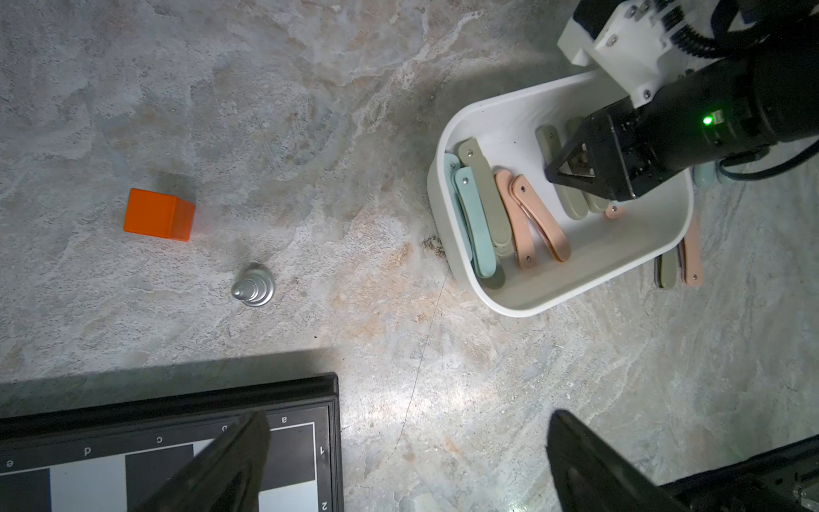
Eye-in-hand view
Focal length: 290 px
Question: Does the chessboard at (x=330, y=399) appear on the right-hand side relative to the gripper?
1) Yes
2) No
Answer: 2

Question: Lateral shift needed to align the end effector with the white storage box at (x=532, y=306)?
1) right by 102 millimetres
2) left by 102 millimetres
Answer: 1

